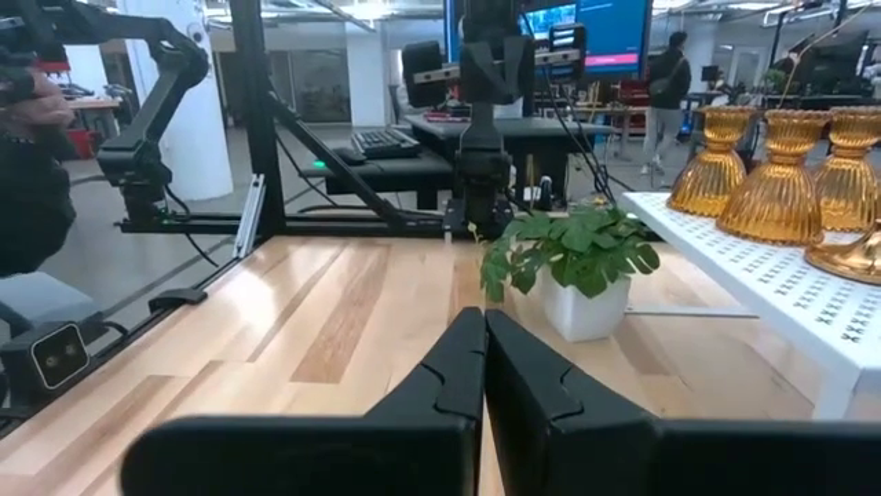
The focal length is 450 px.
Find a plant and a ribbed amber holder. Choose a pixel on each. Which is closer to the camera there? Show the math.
Plant: pixel (595, 250), depth: about 39.4 cm
Ribbed amber holder: pixel (772, 208), depth: about 32.6 cm
Comparison: 32.6 < 39.4
Closer: ribbed amber holder
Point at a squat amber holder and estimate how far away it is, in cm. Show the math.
Location: (845, 177)
Edges: (844, 231), (851, 108)
Size in pixels = sqrt((851 - 844)^2 + (231 - 108)^2) = 123 px
Real size: about 9.6 cm
Depth = focal length * real size / size in pixels = 450 * 9.6 / 123 = 35.1 cm
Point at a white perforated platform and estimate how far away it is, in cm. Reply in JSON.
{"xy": [821, 309], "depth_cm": 22.7}
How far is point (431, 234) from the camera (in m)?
0.766
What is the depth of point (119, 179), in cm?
74.9
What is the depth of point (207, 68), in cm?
91.6
